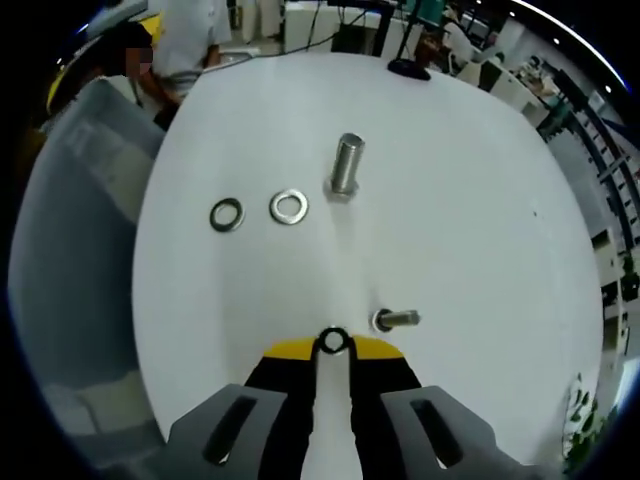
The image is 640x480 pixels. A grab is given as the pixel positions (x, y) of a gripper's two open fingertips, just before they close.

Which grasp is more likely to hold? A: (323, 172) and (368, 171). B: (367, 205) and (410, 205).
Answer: A

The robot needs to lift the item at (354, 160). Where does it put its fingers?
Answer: [[305, 163], [384, 173]]

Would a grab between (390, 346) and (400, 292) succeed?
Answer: Yes

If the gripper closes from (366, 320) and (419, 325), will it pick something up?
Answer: Yes

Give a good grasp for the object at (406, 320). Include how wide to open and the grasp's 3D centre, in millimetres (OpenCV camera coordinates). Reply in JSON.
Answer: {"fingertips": [[396, 297], [396, 341]], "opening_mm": 30, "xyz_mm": [47, 50, 131]}

